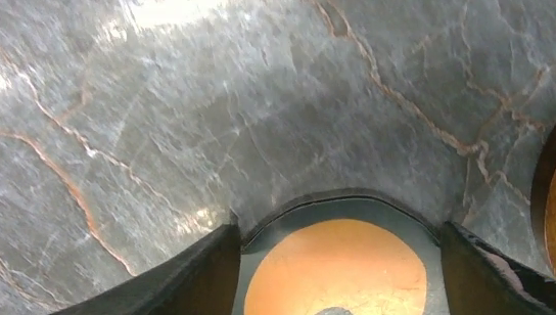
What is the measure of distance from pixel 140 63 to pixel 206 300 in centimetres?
7.0

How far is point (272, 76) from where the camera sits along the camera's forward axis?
0.132 meters

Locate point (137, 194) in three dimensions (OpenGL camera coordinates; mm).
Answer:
(-45, -13, -153)

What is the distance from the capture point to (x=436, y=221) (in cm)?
14.2

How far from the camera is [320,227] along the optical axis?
14.5cm

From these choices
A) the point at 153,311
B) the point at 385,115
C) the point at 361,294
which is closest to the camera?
the point at 153,311

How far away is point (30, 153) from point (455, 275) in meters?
0.138

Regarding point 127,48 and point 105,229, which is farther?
point 105,229

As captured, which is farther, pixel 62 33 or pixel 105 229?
pixel 105 229

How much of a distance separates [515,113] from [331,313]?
93 mm

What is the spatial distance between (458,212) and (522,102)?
0.040m

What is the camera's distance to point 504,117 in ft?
0.415

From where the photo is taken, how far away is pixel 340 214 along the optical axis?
0.470ft

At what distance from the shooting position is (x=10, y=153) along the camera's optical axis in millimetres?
153

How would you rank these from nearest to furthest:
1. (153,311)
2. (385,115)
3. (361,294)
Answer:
(153,311) → (385,115) → (361,294)

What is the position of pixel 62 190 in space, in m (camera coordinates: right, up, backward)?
(-0.070, -0.011, -0.156)

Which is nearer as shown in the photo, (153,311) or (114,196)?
(153,311)

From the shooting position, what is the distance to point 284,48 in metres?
0.129

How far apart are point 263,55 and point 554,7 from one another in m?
0.083

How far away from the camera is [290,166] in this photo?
0.466 feet

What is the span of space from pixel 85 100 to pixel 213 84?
0.129 ft

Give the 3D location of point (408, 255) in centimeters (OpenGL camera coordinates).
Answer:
(4.5, -3.3, -14.5)

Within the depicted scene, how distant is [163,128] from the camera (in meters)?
0.143
